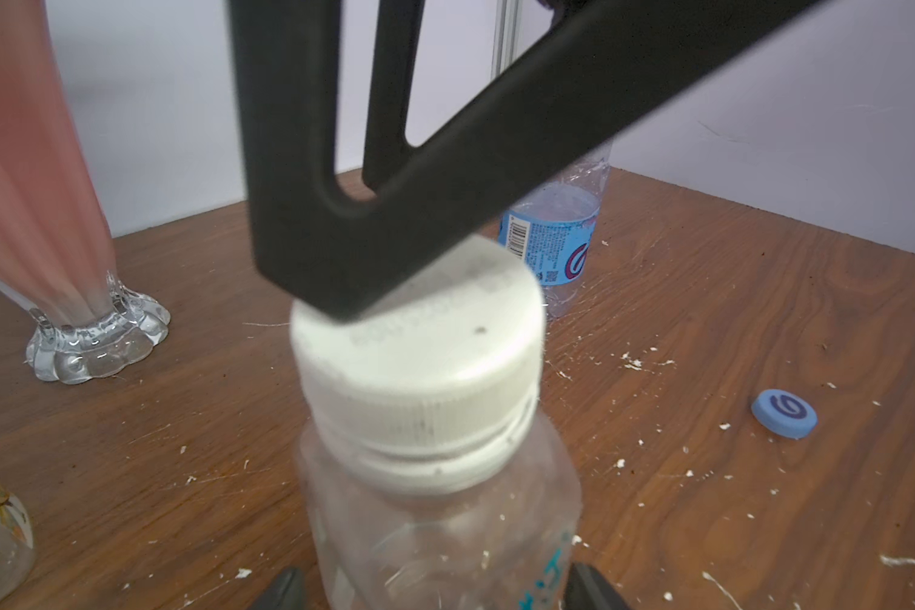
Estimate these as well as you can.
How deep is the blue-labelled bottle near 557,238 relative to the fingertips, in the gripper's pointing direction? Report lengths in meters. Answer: Measured along the approach axis, the fingertips are short of the blue-labelled bottle near 557,238 by 0.233 meters.
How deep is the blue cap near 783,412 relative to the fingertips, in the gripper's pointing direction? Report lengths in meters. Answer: Measured along the approach axis, the fingertips are short of the blue cap near 783,412 by 0.153 meters.
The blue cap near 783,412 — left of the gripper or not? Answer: No
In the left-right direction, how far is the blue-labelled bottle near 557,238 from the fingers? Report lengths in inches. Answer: Compared with the fingertips, the blue-labelled bottle near 557,238 sits off to the side by 3.7 inches right.
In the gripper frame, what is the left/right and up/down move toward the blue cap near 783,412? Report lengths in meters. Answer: To center the blue cap near 783,412 on the tool axis, the gripper moves 0.229 meters right and 0.066 meters down.
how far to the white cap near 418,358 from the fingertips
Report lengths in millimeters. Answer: The Euclidean distance from the gripper fingertips to the white cap near 418,358 is 60 millimeters.
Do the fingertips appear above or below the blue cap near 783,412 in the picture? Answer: In the picture, the fingertips are below the blue cap near 783,412.
